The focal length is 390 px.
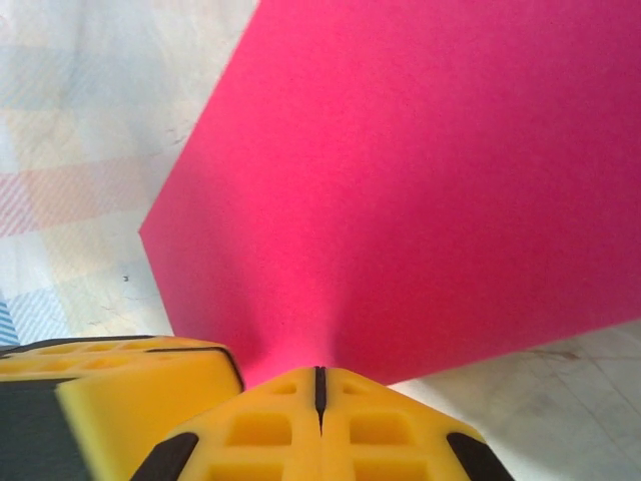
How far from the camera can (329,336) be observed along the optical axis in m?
0.11

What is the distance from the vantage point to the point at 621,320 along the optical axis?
64mm

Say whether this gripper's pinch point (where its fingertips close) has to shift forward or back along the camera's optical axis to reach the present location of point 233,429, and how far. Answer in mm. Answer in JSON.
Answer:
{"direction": "back", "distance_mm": 26}

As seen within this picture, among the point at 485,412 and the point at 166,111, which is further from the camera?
the point at 166,111

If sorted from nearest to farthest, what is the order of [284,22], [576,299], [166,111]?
[576,299]
[284,22]
[166,111]

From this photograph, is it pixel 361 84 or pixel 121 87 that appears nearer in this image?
pixel 361 84

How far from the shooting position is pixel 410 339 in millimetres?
91

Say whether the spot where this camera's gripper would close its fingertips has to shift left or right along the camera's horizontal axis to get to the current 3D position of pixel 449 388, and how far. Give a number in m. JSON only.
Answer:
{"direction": "right", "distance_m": 0.029}

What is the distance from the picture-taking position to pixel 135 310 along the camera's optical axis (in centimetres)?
20.6

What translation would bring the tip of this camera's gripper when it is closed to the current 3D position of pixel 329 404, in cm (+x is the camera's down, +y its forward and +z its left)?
(-0.5, -2.1, -0.1)

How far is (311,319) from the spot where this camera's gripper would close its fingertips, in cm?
2.2

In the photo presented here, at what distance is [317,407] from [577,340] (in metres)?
0.05

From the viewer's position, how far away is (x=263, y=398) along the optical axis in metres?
0.07

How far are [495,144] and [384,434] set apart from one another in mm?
56

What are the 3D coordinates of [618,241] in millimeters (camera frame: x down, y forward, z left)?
(0, 61, -47)

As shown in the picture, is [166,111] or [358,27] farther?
[166,111]

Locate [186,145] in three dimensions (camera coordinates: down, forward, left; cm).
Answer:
(-3.3, 13.3, 4.4)

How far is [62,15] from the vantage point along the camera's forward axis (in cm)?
17.0

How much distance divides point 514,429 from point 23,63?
11.16 inches

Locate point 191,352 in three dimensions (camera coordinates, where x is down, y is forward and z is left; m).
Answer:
(0.030, 0.107, 0.034)

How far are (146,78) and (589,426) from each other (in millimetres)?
159

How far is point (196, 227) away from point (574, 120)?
0.378ft

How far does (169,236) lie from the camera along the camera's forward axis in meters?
0.16

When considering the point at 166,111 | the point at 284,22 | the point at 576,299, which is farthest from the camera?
the point at 166,111

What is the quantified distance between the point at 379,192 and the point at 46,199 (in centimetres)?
26.2

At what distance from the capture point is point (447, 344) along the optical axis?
0.09 meters

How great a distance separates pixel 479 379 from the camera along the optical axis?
3.31 inches
